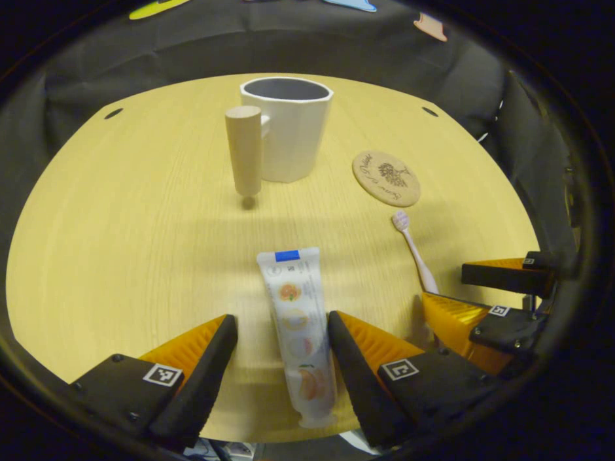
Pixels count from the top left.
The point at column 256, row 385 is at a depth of 103 millimetres.
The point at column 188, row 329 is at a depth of 112 millimetres.
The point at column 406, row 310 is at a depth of 147 millimetres.
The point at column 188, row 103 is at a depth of 244 millimetres.
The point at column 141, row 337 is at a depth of 97 millimetres.
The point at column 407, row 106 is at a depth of 356 millimetres.
